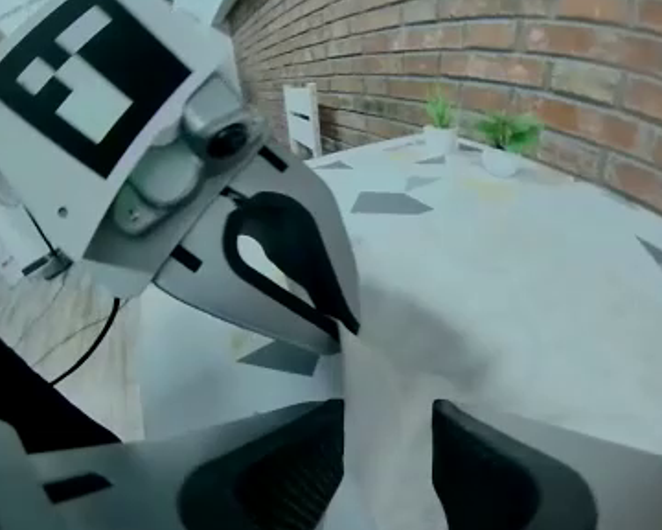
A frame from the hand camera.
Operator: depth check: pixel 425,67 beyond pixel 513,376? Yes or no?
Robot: yes
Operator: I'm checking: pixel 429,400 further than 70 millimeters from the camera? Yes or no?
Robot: yes
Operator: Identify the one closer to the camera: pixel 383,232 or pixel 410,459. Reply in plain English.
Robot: Pixel 410,459 is the nearer one.
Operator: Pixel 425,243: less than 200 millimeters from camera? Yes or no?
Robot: no
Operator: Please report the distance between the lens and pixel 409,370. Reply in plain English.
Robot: Looks like 163 millimeters.
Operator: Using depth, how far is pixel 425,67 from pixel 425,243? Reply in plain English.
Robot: I get 505 millimeters.
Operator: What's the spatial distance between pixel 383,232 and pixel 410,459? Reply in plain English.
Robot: Straight line: 216 millimeters.
